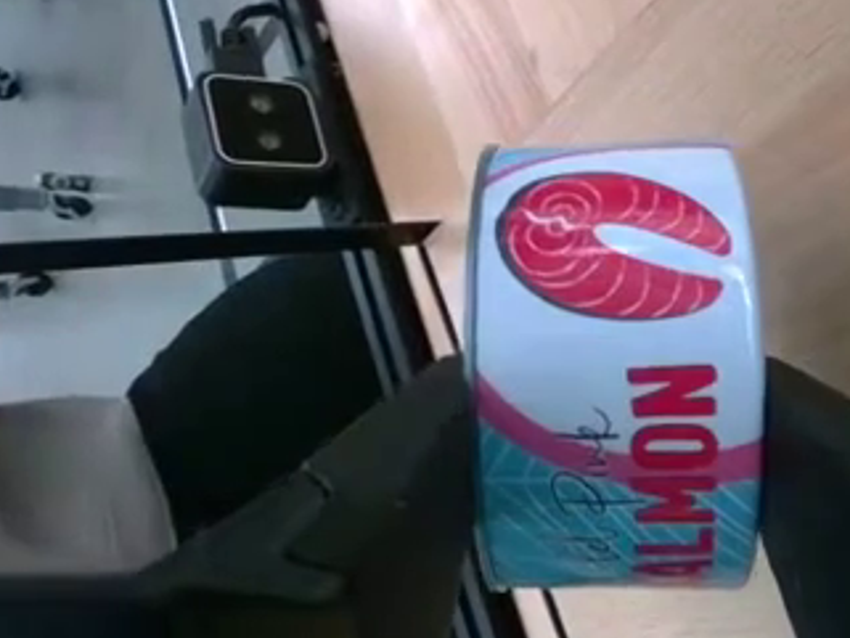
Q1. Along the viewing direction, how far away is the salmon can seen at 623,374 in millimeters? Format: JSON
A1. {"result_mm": 93}

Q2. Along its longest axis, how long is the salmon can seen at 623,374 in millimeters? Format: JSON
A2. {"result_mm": 52}

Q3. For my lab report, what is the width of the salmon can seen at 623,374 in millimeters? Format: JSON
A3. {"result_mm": 33}

